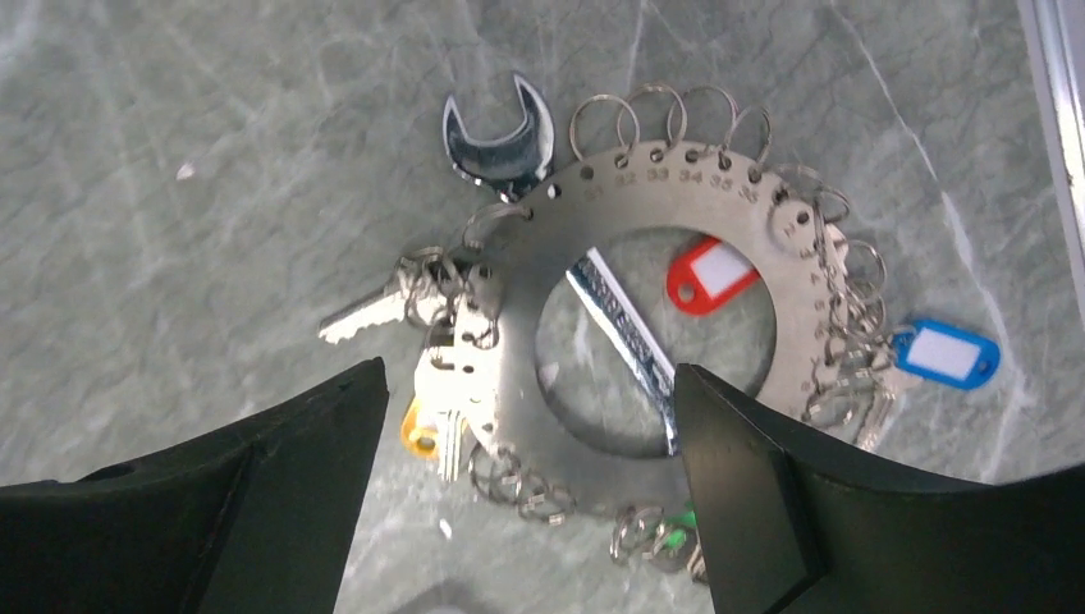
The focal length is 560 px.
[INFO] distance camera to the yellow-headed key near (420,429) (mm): 201
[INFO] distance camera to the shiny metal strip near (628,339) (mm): 199
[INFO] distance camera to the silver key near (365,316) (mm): 188
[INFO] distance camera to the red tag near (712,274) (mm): 191
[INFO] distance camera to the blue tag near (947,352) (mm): 212
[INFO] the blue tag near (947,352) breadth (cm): 2.3
